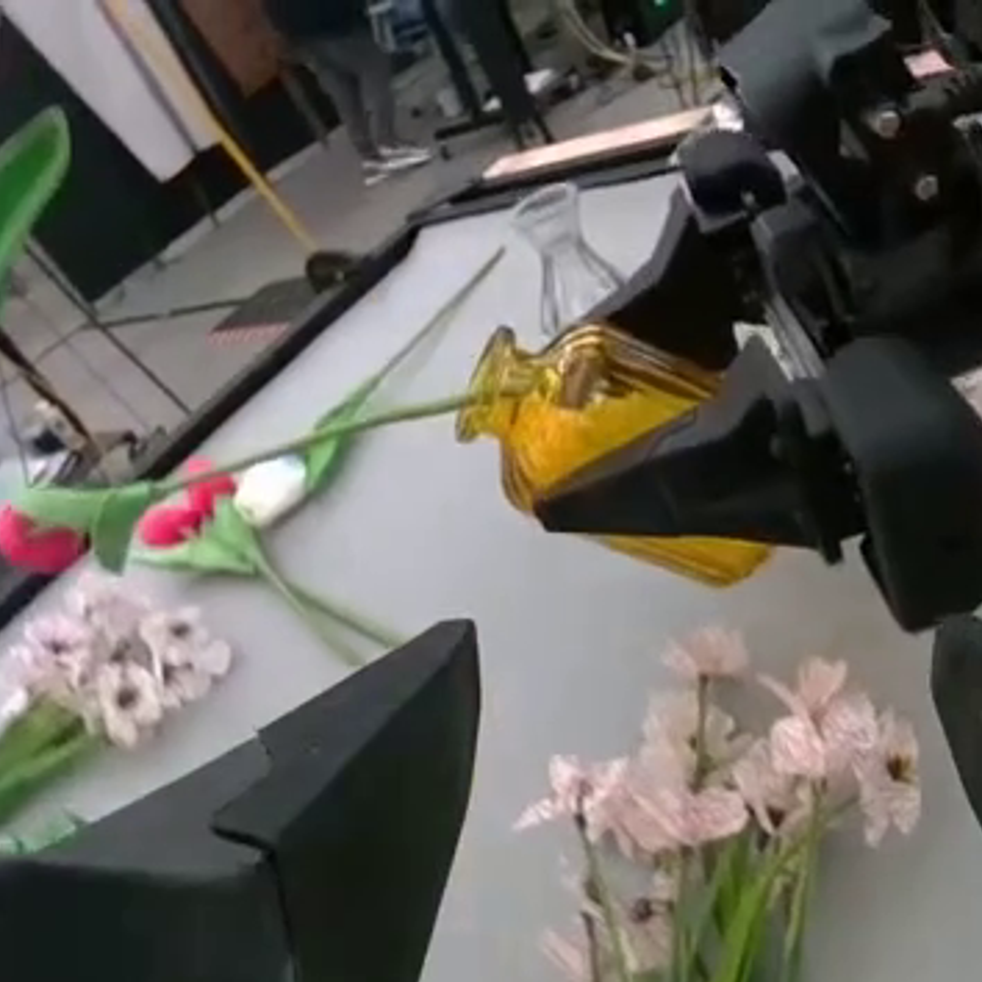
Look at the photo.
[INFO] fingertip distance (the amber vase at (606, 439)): 5 in
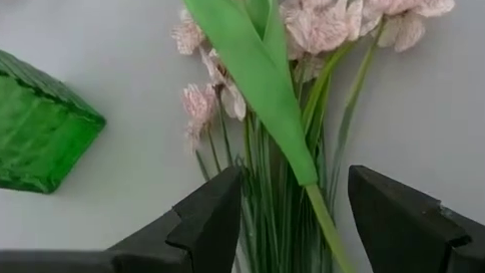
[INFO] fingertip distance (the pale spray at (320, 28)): 3 in
